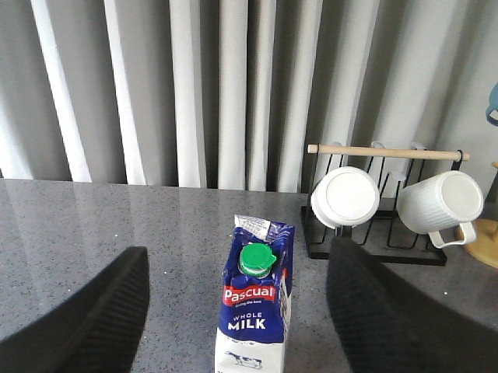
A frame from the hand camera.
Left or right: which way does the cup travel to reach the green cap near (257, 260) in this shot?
left

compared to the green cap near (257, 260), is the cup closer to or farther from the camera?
farther

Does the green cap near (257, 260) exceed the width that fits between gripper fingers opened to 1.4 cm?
yes

